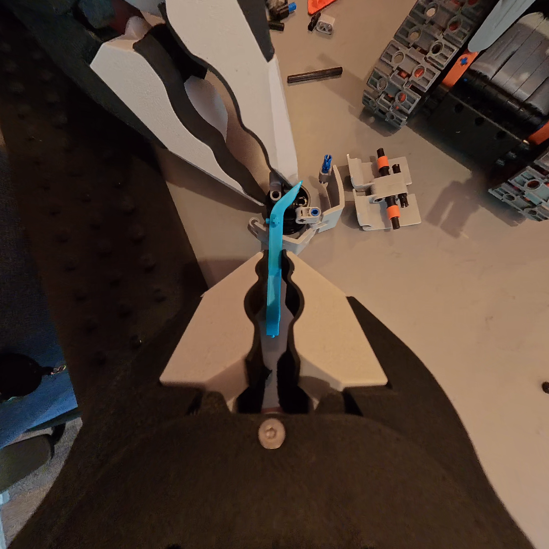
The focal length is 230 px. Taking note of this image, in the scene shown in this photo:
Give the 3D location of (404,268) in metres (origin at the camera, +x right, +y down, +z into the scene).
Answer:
(0.095, -0.004, 0.169)

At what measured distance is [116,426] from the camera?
0.054m

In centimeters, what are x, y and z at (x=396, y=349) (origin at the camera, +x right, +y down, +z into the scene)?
(3.9, 2.4, 7.3)

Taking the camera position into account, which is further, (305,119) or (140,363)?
(305,119)

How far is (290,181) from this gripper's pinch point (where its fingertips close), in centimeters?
4.5

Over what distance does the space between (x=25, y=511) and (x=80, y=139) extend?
1.797 m

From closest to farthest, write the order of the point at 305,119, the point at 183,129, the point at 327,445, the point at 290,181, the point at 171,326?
the point at 327,445 < the point at 171,326 < the point at 183,129 < the point at 290,181 < the point at 305,119

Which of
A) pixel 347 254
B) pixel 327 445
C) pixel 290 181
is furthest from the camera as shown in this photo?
pixel 347 254

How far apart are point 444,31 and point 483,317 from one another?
0.182 metres

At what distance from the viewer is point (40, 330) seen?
17.4cm

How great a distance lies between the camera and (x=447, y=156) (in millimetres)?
183

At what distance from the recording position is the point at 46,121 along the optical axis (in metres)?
0.172

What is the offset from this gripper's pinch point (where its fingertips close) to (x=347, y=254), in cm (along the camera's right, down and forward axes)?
(5.4, 0.0, 1.9)

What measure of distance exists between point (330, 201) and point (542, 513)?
9.20 inches

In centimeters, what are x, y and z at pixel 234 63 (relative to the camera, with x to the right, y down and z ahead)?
(-1.6, -8.6, 9.4)

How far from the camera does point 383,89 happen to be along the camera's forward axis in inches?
6.30

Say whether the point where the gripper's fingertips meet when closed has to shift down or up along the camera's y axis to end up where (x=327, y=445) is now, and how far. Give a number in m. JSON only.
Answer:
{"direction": "down", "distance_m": 0.050}

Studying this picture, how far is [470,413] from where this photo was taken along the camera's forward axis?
0.493ft

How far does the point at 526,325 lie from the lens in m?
0.159

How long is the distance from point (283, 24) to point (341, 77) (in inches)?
2.82

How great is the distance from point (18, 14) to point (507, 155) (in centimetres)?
26.8

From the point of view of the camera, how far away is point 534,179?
0.142 m

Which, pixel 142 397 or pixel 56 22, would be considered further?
pixel 56 22

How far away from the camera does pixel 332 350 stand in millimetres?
72

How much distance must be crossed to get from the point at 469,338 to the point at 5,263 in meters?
0.329

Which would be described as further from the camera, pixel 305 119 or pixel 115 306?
pixel 305 119

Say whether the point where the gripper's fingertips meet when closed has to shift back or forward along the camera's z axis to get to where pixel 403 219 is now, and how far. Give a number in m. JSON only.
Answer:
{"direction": "forward", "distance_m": 0.020}
